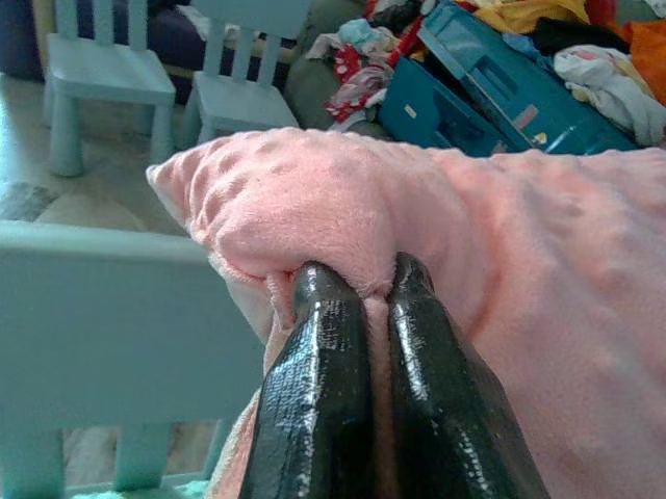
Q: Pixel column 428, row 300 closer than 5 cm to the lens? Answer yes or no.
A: no
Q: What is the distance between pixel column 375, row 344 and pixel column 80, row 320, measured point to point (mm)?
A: 284 mm
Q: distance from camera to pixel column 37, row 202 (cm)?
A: 111.5 cm
